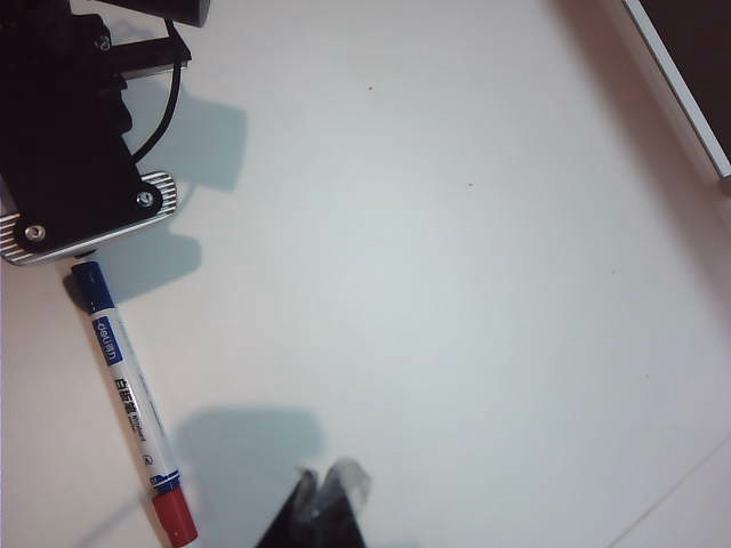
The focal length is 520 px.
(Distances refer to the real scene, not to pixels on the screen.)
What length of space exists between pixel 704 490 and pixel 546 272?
23.5 centimetres

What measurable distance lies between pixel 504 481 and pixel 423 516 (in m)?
0.07

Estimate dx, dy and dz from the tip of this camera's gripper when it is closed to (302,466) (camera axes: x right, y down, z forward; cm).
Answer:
(-3.7, 9.1, 24.7)

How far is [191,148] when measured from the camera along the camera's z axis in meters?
0.37

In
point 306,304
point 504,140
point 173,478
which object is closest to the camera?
point 173,478

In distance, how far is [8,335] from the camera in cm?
30.4

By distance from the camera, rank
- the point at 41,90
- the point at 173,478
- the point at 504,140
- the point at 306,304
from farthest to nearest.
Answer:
1. the point at 504,140
2. the point at 306,304
3. the point at 173,478
4. the point at 41,90

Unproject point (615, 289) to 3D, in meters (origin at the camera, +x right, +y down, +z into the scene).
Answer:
(0.221, 0.016, 0.475)

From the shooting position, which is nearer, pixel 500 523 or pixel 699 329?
pixel 500 523

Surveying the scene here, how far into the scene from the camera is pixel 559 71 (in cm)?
52.1

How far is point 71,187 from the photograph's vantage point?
0.22m

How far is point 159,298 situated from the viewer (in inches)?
13.31

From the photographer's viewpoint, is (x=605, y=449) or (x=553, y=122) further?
(x=553, y=122)

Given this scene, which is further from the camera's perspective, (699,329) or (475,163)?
(699,329)

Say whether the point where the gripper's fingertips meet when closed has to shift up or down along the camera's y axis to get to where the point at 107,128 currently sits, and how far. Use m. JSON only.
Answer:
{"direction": "up", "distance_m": 0.101}

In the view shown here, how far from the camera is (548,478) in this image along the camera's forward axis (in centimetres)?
40.4

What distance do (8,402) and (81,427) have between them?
4.2 cm

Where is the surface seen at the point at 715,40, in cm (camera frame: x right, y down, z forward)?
(33.2, -22.5, 50.1)

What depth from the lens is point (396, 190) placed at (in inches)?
16.60

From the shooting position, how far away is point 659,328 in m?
0.48

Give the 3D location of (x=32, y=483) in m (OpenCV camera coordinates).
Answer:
(-0.190, 0.118, 0.290)

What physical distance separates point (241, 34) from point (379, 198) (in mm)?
166

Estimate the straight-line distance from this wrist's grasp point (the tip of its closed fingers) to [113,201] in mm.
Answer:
180

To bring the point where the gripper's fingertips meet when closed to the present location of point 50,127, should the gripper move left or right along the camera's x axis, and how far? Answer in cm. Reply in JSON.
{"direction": "left", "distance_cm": 12.7}

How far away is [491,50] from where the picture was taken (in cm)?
49.6

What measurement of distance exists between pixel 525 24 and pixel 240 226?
36.1 cm

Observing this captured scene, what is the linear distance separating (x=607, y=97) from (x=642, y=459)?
13.81 inches
